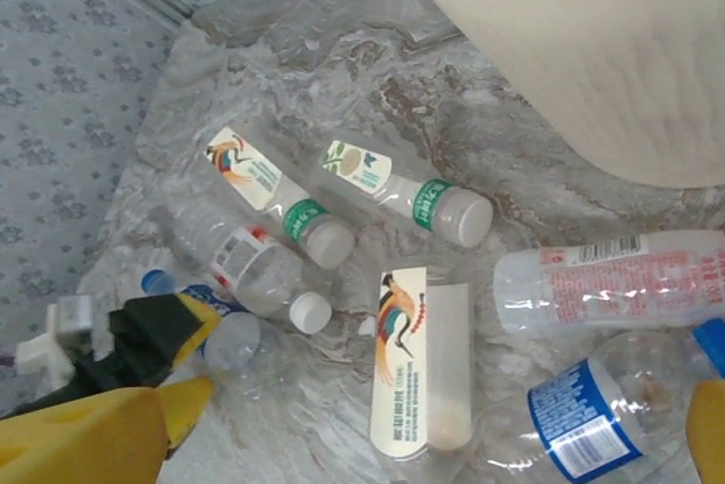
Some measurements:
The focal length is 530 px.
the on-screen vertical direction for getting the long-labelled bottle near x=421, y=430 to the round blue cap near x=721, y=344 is up
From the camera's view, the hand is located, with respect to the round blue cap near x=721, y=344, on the left.
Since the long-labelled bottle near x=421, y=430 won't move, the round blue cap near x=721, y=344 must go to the left in the image to meet it.
